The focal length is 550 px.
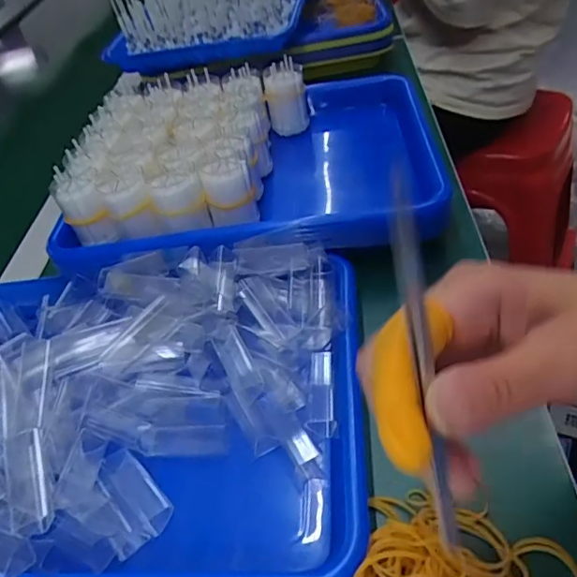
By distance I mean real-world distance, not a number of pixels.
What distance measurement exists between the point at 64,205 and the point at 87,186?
1.11 inches

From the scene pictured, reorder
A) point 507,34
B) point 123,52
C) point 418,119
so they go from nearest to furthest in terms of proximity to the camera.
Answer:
point 418,119, point 123,52, point 507,34

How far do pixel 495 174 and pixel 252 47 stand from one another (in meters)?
0.593

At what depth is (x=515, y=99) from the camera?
40.31 inches

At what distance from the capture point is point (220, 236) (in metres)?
0.426

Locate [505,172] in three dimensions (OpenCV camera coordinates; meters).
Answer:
(0.429, -0.229, 1.084)

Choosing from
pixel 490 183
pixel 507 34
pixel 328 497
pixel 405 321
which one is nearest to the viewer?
pixel 405 321

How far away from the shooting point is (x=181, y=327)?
362 mm

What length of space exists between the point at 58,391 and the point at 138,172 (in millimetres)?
189

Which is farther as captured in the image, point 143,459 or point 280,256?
point 280,256

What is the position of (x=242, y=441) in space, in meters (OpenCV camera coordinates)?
(-0.028, 0.094, 0.337)

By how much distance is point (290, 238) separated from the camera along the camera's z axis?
16.72 inches

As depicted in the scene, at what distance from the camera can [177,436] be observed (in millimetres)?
342

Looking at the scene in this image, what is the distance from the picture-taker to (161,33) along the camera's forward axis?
722mm

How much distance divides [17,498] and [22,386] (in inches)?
3.29

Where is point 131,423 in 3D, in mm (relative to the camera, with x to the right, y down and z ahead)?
(-99, 85, 346)

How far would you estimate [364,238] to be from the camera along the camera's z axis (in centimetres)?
42.6

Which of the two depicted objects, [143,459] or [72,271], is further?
[72,271]

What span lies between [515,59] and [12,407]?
991 millimetres

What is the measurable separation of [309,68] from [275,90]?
9.68 inches

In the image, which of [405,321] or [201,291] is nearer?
[405,321]

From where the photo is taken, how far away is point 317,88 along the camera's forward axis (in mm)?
600

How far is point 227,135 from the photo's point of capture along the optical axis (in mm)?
466
